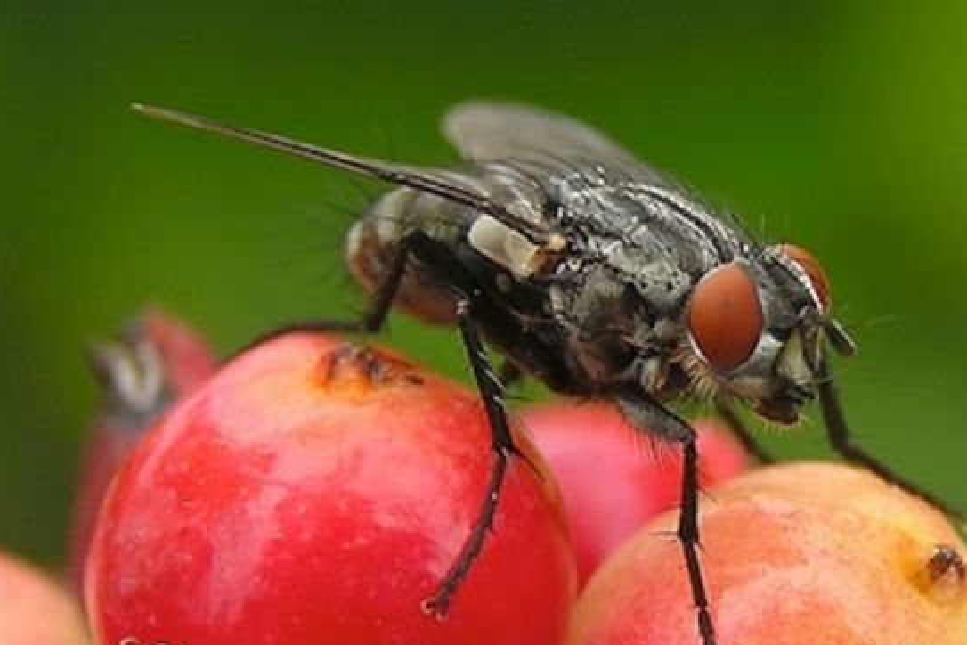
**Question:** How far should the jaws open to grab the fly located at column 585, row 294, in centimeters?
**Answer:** 0.7 cm.

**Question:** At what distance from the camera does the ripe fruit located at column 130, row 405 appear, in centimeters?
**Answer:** 5.8 cm.

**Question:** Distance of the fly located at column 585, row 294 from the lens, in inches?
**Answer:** 2.1 in.

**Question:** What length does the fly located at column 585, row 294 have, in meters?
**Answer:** 0.012 m.

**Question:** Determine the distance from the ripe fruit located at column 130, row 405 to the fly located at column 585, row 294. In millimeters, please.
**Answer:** 8 mm.

